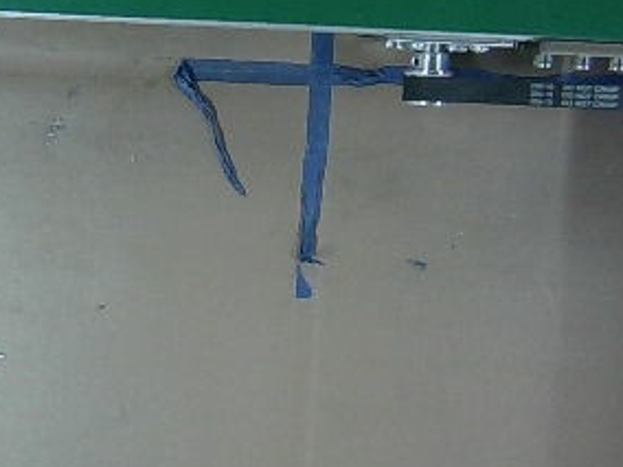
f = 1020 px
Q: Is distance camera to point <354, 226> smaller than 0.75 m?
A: Yep.
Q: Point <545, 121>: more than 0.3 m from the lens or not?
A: Yep.
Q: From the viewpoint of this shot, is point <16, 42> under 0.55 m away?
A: Yep.
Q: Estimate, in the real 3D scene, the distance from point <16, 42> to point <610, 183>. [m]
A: Around 0.276 m.
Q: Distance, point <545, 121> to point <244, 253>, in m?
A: Around 0.148 m.
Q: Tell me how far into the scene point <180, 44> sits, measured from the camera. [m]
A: Around 0.448 m.
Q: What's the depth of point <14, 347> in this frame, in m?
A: Around 0.459 m.
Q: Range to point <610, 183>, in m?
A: Around 0.482 m.
